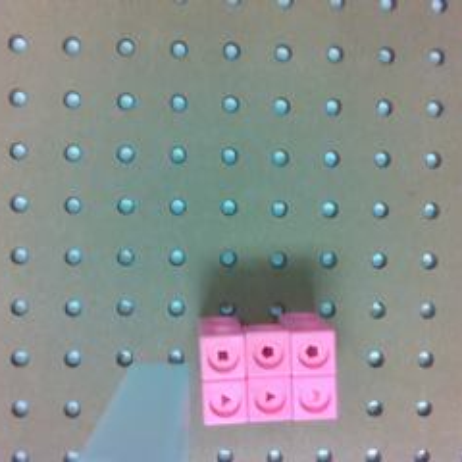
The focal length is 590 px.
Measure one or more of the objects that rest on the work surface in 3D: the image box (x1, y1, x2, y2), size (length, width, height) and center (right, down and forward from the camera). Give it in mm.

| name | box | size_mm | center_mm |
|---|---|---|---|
| pink plastic block | [198, 316, 246, 381] | [21, 19, 43] | [-5, 52, 275] |
| pink plastic block | [279, 312, 337, 377] | [21, 19, 43] | [34, 51, 277] |

